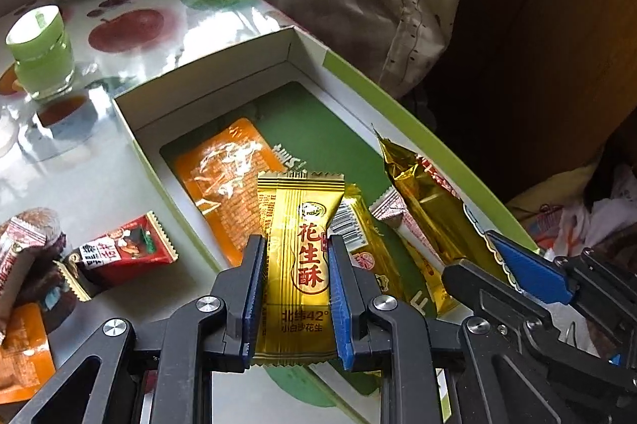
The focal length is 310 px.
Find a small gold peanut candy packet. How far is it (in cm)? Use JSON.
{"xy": [297, 261], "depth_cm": 10.8}
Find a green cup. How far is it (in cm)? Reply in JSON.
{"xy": [41, 50], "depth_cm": 16.6}
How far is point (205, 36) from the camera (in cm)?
26.6
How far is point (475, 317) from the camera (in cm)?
6.7
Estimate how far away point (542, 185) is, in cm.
65.7
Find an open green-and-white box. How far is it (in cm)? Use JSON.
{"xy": [204, 68], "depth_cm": 19.6}
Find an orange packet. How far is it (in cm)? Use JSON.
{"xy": [229, 176], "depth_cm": 17.2}
